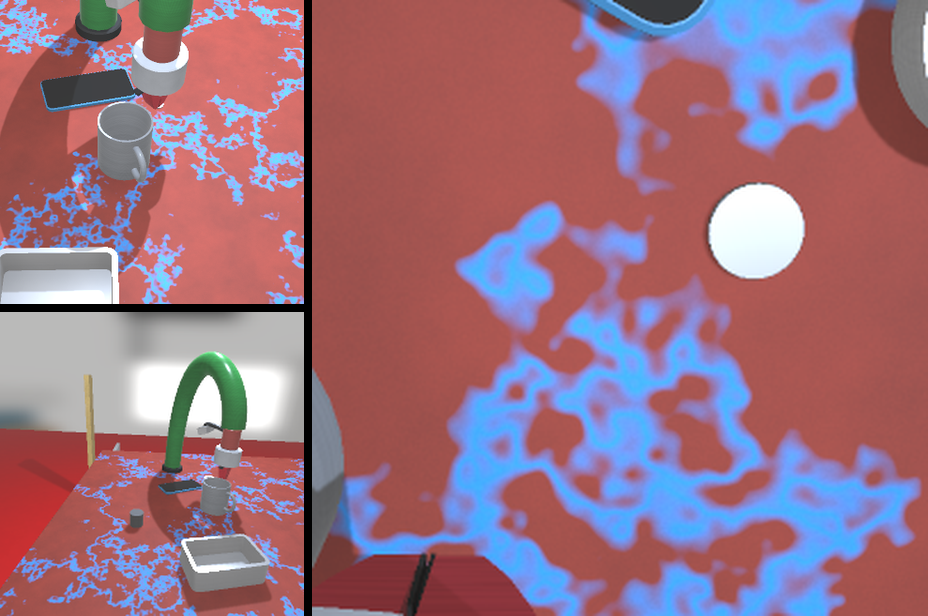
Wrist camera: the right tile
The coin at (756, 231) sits 21.5 cm from the camera.
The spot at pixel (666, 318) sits 22.1 cm from the camera.
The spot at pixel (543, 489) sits 22.9 cm from the camera.
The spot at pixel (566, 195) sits 21.3 cm from the camera.
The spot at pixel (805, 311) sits 22.3 cm from the camera.
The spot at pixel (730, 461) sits 23.1 cm from the camera.
